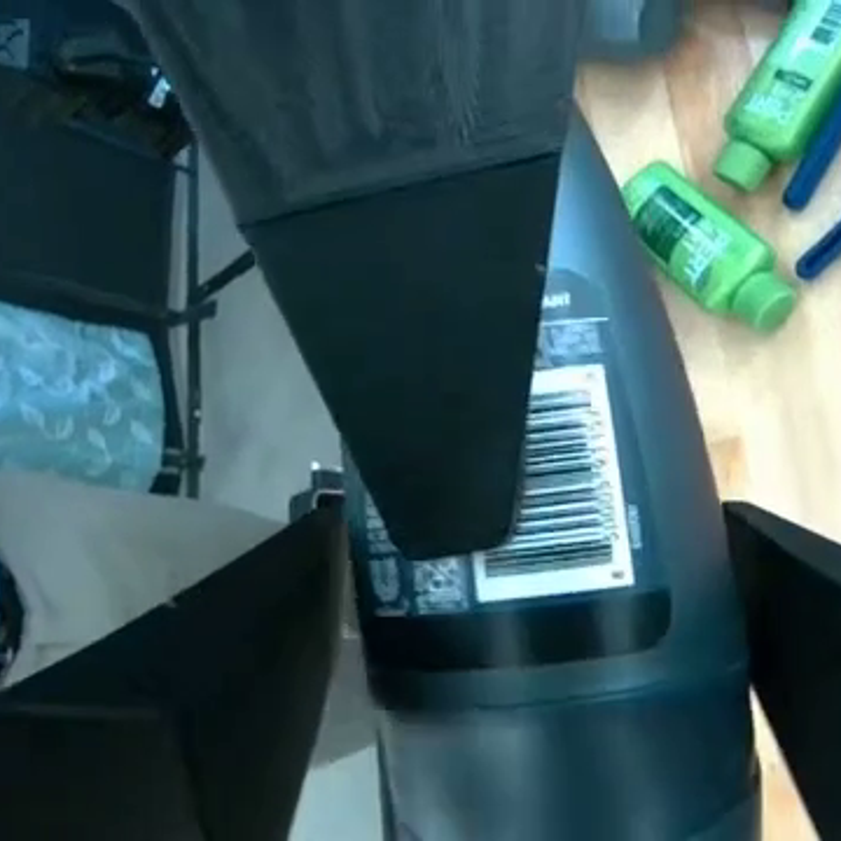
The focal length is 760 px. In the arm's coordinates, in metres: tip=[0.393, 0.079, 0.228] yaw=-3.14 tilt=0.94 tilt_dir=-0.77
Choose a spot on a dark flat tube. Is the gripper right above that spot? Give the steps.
Dark flat tube: pixel (547, 582)
Going straight down, the gripper lands at: (549, 546)
Error right in the image ~ 0.015 m
Error up in the image ~ -0.006 m
Image right, in the arm's axes = (cos(yaw), sin(yaw)) = (cos(-3.14), sin(-3.14)) = (-1.000, -0.002)
Image up, in the arm's axes = (-sin(yaw), cos(yaw)) = (0.002, -1.000)
Move = error right * image right + error up * image up = 0.015 * (-1.000, -0.002) + (-0.006) * (0.002, -1.000) = (-0.015, 0.006) m
New position = tip + move = (0.393, 0.079) + (-0.015, 0.006) = (0.378, 0.085) m
Length of the move = sqrt((-0.015)**2 + 0.006**2) = 0.016 m
Lined up (within 0.02 m)? 0.016 < 0.02, so yes
